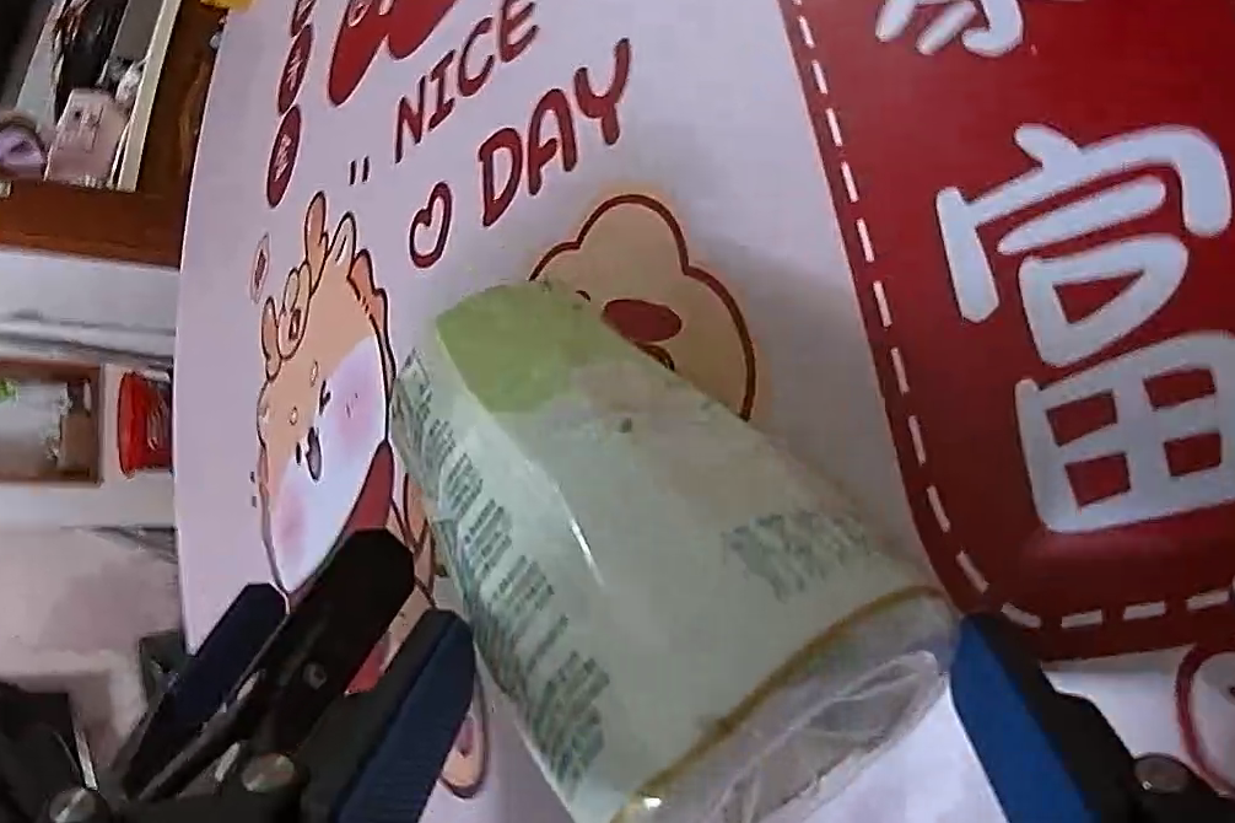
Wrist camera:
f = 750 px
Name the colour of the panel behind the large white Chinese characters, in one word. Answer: Red
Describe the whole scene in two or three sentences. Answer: A gripper with dark fingers and blue pads is around a pale green cylindrical item with printed text and a clear plastic-like end. Behind it is a pale pink surface decorated with cartoon characters, English lettering and a red panel with white Chinese characters. Shelves holding various items are visible at the left edge.
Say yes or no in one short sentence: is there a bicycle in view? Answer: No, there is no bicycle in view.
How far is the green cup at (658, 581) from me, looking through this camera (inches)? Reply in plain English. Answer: Roughly 3.9 in from the viewpoint.
